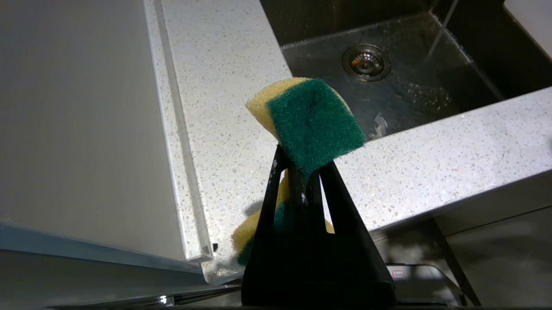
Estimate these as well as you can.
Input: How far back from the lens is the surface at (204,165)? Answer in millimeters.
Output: Maybe 265mm.
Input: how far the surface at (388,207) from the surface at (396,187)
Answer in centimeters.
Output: About 2.2cm, straight-line.
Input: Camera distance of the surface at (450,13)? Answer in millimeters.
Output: 602mm or so.
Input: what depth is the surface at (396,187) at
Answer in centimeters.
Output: The surface at (396,187) sits about 25.8cm away.
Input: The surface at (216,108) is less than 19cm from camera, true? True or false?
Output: False
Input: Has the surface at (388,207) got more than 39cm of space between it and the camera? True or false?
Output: False
